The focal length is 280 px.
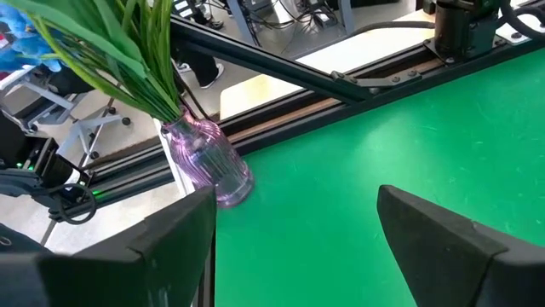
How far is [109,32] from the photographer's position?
192 millimetres

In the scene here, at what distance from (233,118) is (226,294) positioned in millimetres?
243

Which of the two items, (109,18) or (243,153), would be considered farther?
(243,153)

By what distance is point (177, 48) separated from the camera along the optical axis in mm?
275

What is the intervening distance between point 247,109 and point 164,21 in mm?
249

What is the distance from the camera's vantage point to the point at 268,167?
361mm

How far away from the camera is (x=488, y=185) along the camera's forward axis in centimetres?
25.0

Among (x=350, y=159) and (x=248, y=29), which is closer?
(x=350, y=159)

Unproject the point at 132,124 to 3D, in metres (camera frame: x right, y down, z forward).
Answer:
(-1.230, -0.231, 2.434)

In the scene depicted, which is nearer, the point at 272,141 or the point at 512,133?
the point at 512,133

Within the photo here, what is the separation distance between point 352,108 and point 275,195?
14.9cm

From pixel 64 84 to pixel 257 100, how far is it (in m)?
2.221

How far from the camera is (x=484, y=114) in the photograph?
0.976ft

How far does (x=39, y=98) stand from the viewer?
2.035 metres

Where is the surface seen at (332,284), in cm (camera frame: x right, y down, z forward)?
(5.4, 11.8, 24.5)

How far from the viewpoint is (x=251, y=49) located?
29.1 centimetres

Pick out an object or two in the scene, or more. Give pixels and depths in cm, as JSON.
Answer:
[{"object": "pink vase", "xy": [209, 162], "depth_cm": 29.8}]

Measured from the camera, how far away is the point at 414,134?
1.031 feet
